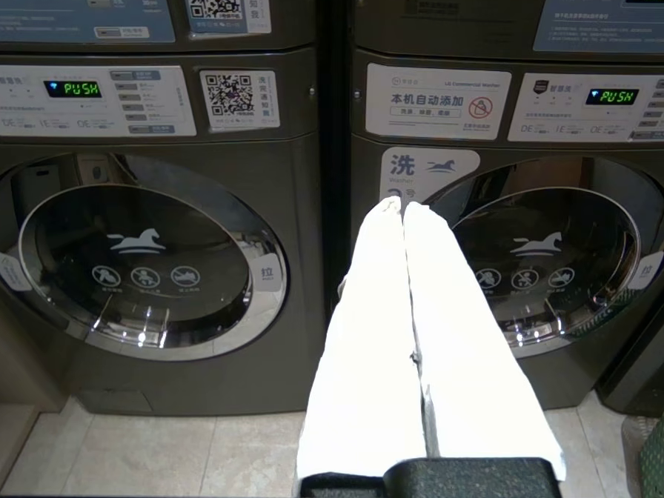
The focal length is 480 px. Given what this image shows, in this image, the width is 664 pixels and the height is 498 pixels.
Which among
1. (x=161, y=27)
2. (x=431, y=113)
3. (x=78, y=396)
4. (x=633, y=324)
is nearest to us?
(x=161, y=27)

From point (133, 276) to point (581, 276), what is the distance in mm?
868

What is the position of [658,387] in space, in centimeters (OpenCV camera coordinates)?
(83.0, 35.2, 119.0)

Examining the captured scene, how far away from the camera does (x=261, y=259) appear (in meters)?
0.903

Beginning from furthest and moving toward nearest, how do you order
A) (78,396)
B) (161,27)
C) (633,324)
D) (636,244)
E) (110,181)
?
(78,396) > (633,324) > (636,244) > (110,181) > (161,27)

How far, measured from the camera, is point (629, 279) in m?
0.926

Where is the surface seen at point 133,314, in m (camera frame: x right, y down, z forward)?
(-0.409, 0.135, 1.023)

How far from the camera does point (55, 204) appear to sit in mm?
821

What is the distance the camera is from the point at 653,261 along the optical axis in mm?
897

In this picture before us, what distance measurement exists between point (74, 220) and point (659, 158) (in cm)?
95.6

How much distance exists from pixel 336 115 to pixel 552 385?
89.9 cm

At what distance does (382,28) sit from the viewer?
0.606 m

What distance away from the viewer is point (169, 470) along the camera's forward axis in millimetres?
1231

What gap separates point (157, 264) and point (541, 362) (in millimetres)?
871

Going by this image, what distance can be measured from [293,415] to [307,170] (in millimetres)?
783

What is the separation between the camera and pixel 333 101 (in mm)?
742

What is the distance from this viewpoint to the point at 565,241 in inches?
34.20

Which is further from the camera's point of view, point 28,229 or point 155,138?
point 28,229

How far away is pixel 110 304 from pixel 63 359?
0.262 meters

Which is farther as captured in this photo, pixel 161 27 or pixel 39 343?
pixel 39 343

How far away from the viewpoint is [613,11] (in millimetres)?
567

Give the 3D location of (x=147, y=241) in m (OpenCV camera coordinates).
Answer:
(-0.328, -0.012, 0.887)

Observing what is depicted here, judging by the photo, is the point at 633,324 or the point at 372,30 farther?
the point at 633,324
